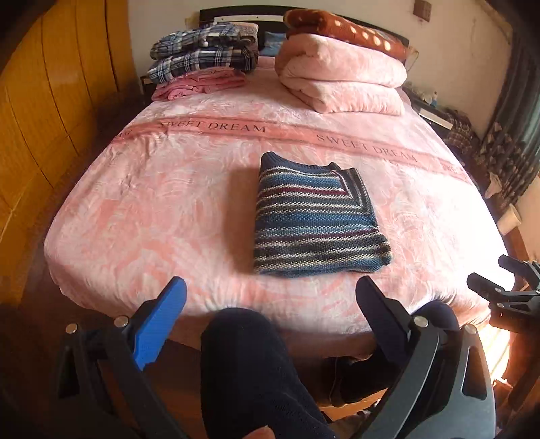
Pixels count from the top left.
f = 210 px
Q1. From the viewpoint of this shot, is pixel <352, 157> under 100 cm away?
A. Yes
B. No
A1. A

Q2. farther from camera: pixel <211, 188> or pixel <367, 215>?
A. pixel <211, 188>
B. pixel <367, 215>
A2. A

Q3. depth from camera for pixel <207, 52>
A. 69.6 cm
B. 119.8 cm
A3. A

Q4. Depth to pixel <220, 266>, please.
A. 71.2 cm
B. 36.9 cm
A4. B

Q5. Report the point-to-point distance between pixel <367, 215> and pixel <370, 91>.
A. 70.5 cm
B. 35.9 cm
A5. A

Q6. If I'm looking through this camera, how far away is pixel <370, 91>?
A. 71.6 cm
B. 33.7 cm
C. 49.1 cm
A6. A

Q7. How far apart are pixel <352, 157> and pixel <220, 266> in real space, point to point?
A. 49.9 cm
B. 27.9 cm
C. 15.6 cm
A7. A

